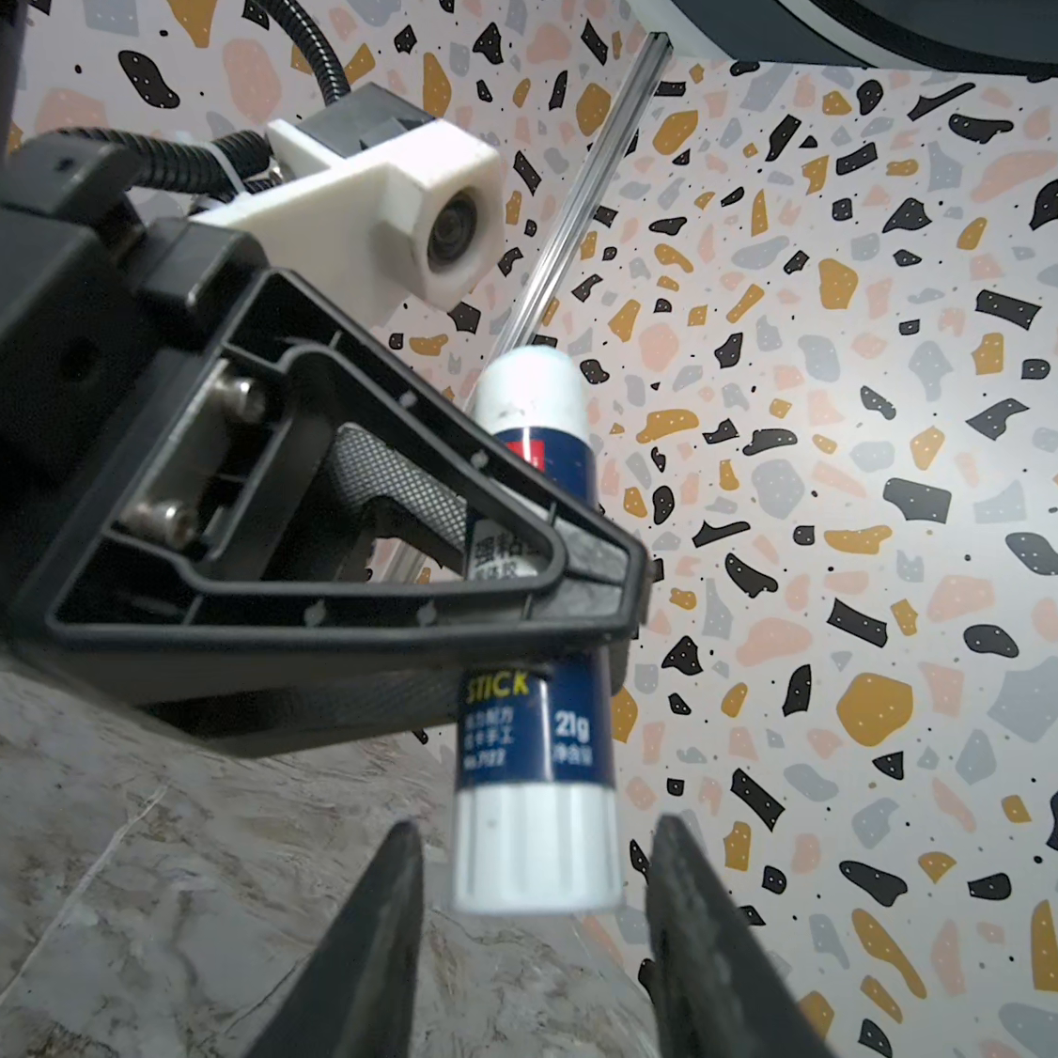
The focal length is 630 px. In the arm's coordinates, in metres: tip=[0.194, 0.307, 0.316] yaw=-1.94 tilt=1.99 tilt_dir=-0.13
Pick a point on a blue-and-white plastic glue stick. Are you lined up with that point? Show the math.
Blue-and-white plastic glue stick: pixel (536, 852)
Spot straight below the gripper: (529, 849)
Offset right in the image ≈ -0.001 m
Offset up in the image ≈ -0.010 m
Image right, in the arm's axes = (cos(yaw), sin(yaw)) = (cos(-1.94), sin(-1.94)) = (-0.361, -0.933)
Image up, in the arm's axes = (-sin(yaw), cos(yaw)) = (0.933, -0.361)
Move = offset right × image right + offset up × image up = -0.001 × (-0.361, -0.933) + (-0.010) × (0.933, -0.361) = (-0.009, 0.005) m
New position = tip + move = (0.194, 0.307) + (-0.009, 0.005) = (0.185, 0.312) m
Distance to move = √((-0.009)² + 0.005²) = 0.010 m
Lined up (within 0.02 m)? 0.010 < 0.02, so yes
